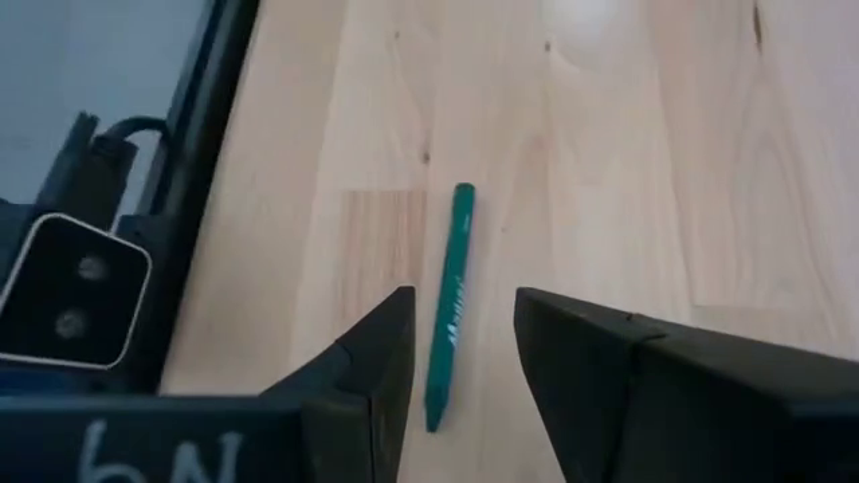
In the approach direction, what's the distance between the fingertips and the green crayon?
~4.0 cm.
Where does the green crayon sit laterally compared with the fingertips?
Left: 0.3 cm.
